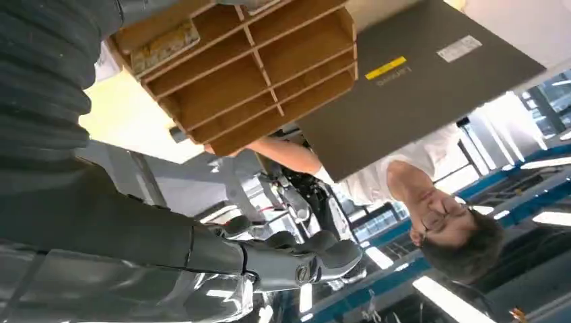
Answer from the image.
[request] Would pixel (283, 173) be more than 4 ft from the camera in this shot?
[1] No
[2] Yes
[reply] 2
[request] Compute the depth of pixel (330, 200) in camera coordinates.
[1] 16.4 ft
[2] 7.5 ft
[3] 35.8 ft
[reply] 2
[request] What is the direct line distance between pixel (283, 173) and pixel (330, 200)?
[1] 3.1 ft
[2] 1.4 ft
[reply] 2
